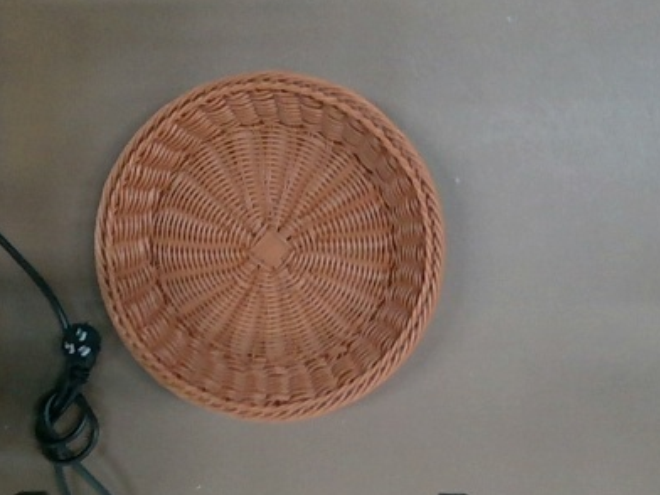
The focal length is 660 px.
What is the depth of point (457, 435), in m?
0.627
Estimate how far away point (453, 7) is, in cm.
55.7
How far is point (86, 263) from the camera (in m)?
0.612
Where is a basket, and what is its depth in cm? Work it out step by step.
Location: (268, 231)
Endpoints: (96, 246), (443, 246)
Apparent size = 443 - 96 = 347 px
Real size ~ 28.9 cm
Distance from the camera = focal length * real size / apparent size = 660 * 28.9 / 347 = 55.0 cm
